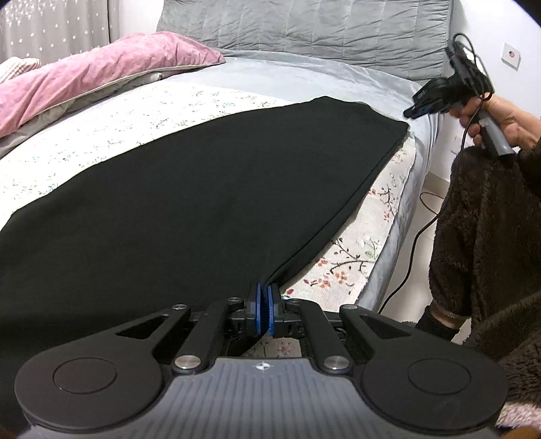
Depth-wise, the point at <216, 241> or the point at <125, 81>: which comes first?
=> point at <216, 241>
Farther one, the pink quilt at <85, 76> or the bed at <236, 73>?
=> bed
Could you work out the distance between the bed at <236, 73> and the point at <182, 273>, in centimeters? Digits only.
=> 77.2
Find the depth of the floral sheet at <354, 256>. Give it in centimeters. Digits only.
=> 19.9
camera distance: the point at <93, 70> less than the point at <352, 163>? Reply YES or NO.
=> NO.
